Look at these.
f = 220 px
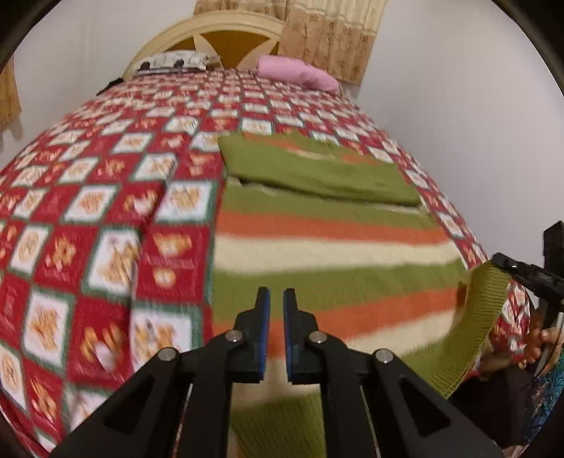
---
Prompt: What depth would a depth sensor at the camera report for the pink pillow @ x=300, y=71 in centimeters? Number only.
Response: 102.0

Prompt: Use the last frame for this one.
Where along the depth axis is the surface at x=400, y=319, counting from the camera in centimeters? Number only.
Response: 20.8

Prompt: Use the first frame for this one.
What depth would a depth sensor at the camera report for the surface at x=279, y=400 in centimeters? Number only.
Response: 14.3

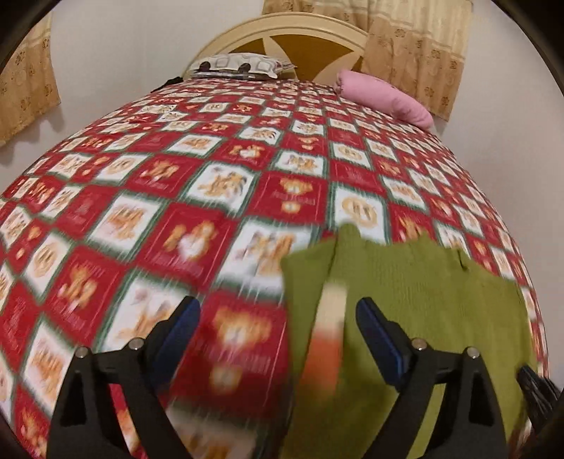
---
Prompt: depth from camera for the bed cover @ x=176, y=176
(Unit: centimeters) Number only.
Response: 26.3

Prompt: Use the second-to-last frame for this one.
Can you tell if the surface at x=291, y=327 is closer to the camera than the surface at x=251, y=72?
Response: yes

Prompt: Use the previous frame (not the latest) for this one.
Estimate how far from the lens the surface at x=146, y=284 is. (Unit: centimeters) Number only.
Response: 17.9

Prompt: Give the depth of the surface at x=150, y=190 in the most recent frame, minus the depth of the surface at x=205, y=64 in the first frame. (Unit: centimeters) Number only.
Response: -77.4

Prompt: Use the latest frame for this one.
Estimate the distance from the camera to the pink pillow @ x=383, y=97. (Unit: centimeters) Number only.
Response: 78.0

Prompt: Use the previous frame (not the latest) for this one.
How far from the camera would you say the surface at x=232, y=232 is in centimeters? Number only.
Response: 23.1

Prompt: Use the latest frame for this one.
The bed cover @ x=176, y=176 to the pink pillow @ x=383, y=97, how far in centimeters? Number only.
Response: 103.9

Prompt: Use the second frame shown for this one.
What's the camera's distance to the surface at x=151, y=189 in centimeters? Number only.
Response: 24.2

